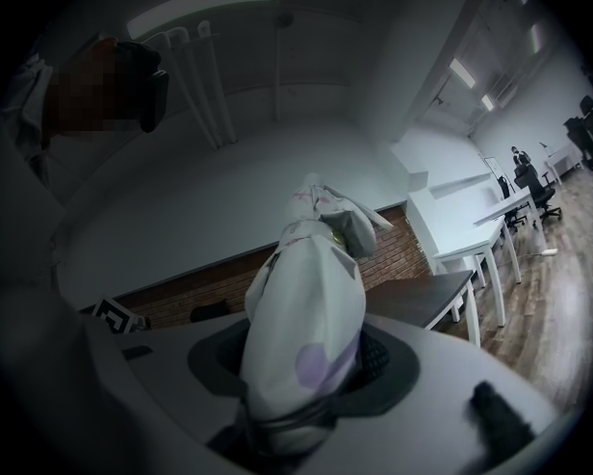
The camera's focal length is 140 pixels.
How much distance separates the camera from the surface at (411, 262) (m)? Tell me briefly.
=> Around 1.27 m.
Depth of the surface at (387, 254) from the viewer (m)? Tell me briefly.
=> Depth: 1.28 m.
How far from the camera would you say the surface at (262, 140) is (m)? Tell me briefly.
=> Roughly 1.54 m.
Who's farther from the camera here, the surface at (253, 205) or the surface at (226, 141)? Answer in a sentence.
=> It's the surface at (226, 141).
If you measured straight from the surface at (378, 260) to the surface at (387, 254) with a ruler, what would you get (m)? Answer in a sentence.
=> They're about 0.13 m apart.
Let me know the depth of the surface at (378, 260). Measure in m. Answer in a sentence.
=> The depth is 1.26 m.
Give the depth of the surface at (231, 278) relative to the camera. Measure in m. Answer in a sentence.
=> I'd say 1.17 m.
